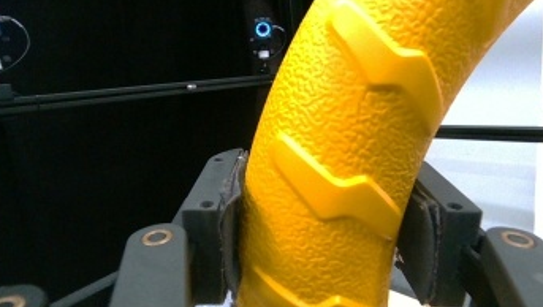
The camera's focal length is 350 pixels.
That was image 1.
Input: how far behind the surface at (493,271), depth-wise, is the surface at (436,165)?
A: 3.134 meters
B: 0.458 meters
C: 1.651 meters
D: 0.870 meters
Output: C
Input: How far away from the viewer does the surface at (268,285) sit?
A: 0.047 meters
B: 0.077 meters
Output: B
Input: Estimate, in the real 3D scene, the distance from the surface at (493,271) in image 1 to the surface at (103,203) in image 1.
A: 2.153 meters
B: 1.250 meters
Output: B
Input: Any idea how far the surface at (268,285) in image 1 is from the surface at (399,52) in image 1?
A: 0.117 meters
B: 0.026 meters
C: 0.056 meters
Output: C
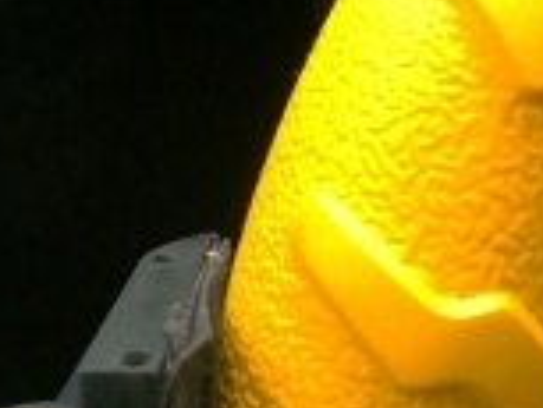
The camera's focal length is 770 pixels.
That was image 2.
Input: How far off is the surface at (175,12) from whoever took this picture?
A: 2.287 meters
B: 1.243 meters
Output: B
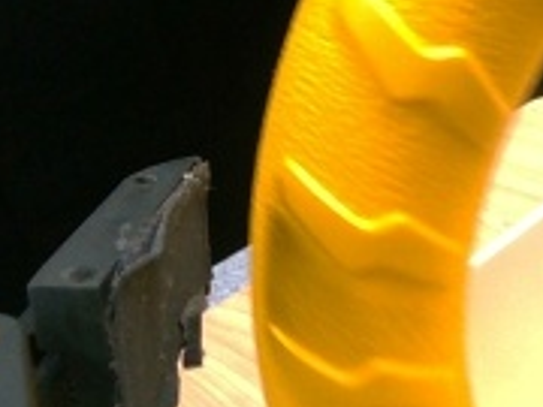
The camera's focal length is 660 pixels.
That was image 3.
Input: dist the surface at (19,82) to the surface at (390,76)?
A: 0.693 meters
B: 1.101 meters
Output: B
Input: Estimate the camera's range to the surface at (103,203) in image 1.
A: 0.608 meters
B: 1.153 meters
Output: B
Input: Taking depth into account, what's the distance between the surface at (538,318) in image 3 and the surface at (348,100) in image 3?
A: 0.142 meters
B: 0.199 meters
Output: A
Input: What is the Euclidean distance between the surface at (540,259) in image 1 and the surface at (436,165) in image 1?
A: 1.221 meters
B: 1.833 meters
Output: B
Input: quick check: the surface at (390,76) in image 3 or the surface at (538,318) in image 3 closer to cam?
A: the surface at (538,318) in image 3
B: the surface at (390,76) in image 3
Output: B
